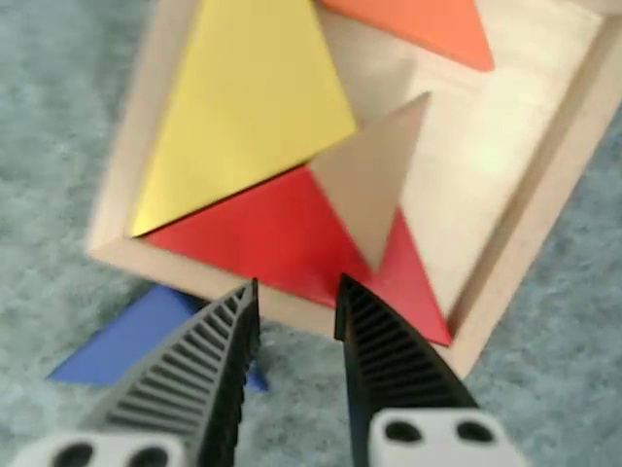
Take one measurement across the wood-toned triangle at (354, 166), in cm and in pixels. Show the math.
Real span ≈ 2.2 cm
Edge pixels: (318, 156), (404, 182)
Apparent span = sqrt((404 - 318)^2 + (182 - 156)^2) = 90 px
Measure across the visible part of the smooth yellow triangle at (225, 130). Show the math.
Real span ≈ 3.6 cm
Edge pixels: (187, 43), (250, 186)
Apparent span = sqrt((250 - 187)^2 + (186 - 43)^2) = 156 px
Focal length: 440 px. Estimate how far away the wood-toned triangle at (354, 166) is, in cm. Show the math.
Depth = focal length * real span / apparent span = 440 * 2.2 / 90 = 10.8 cm
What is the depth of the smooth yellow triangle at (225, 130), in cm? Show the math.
Depth = focal length * real span / apparent span = 440 * 3.6 / 156 = 10.2 cm
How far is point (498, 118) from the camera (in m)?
0.11
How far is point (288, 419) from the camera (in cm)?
14.4
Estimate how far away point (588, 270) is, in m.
0.12
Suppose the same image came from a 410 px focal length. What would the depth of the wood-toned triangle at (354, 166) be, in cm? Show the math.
Depth = focal length * real span / apparent span = 410 * 2.2 / 90 = 10.0 cm
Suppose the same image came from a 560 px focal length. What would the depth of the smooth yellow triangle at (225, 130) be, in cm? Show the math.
Depth = focal length * real span / apparent span = 560 * 3.6 / 156 = 12.9 cm
